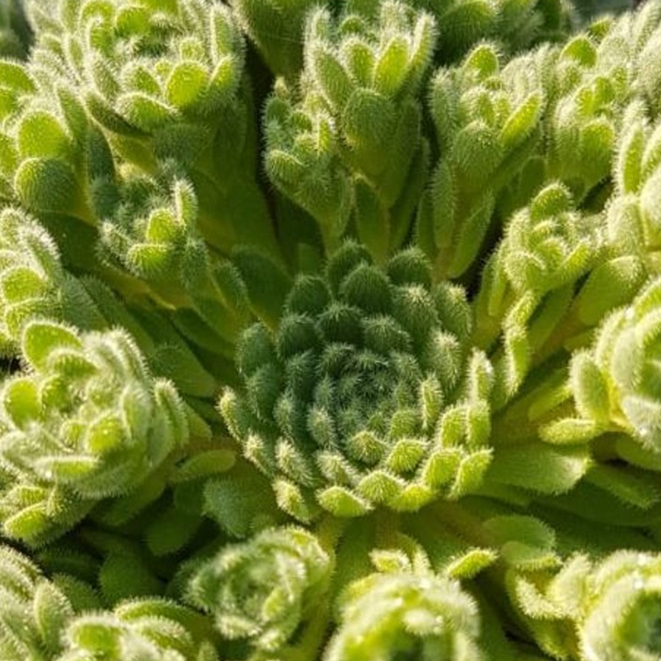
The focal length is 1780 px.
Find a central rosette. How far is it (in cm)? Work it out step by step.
Pixel: (364, 391)
Edges: (287, 510), (430, 269)
Apparent size = √((430 - 287)² + (510 - 269)²) = 280 px
True size ≈ 3.3 cm
Distance = focal length · true size / apparent size = 1780 · 3.3 / 280 = 21.0 cm
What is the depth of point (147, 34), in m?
0.22
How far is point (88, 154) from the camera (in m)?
0.22
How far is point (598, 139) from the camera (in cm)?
21.4
